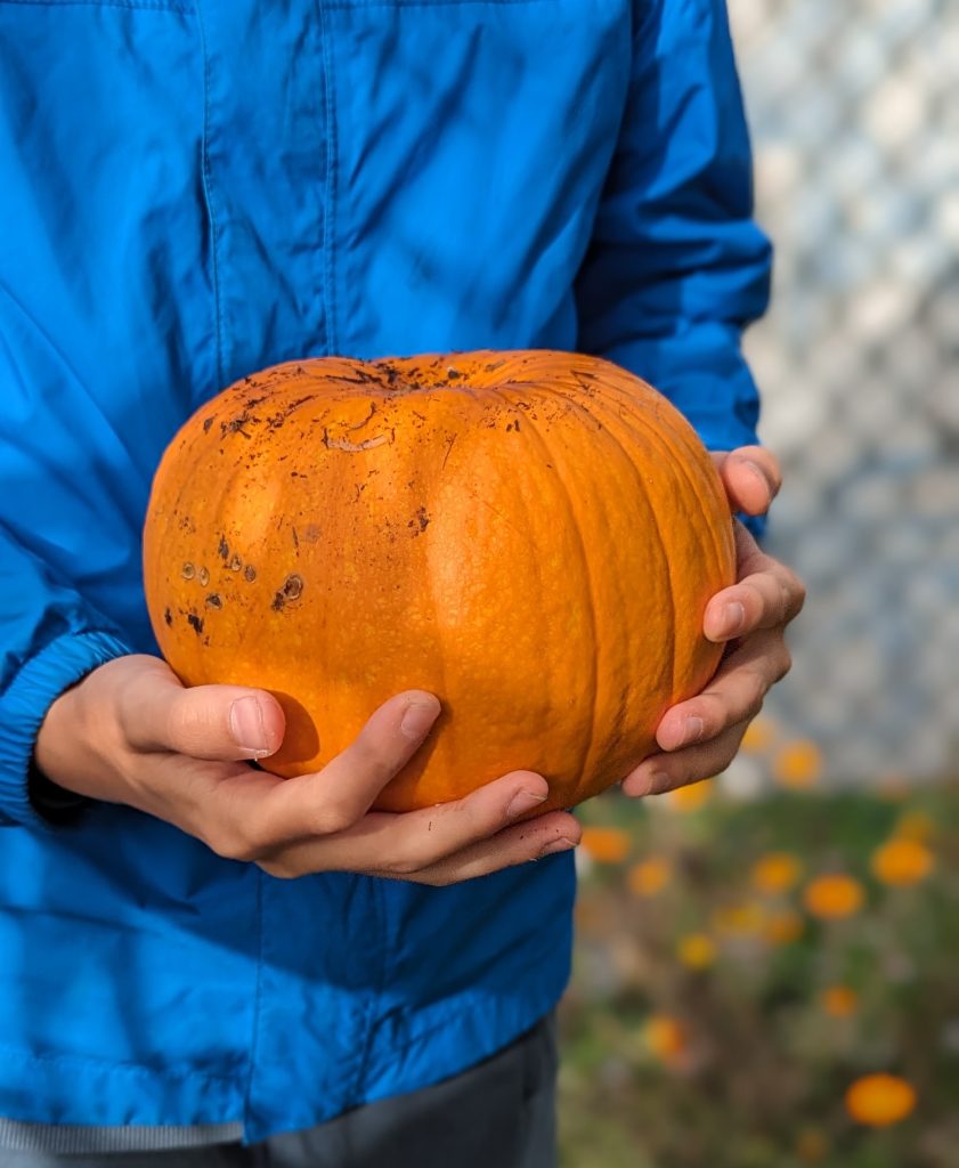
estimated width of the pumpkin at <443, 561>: 8.9 inches
